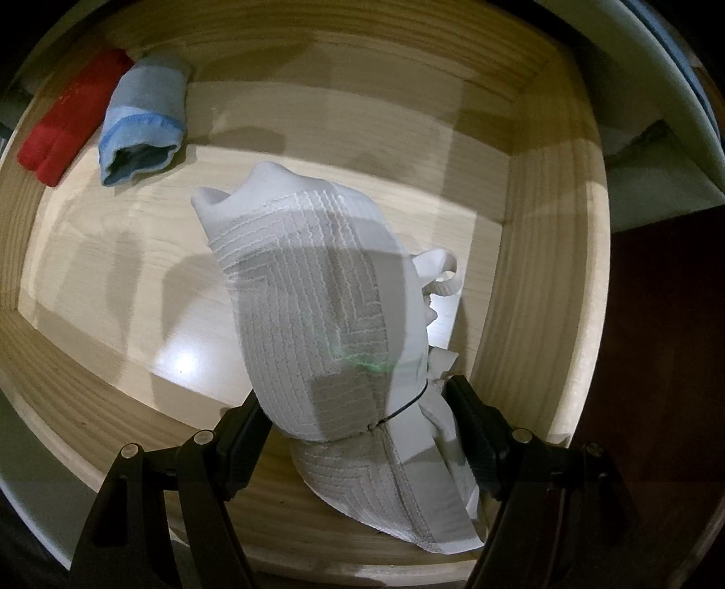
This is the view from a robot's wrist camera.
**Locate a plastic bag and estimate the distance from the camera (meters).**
plastic bag not visible

